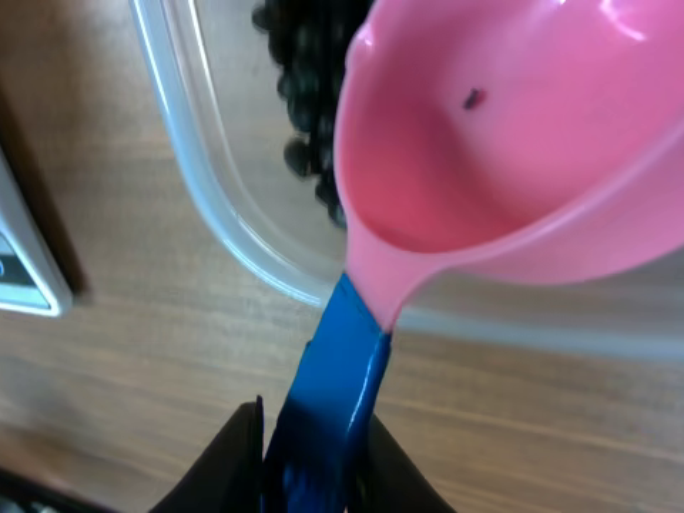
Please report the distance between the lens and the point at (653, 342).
About 0.165 meters.
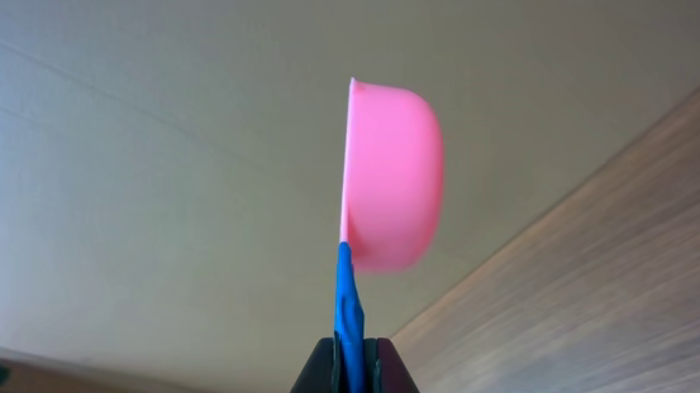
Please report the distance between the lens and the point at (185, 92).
About 0.466 meters.
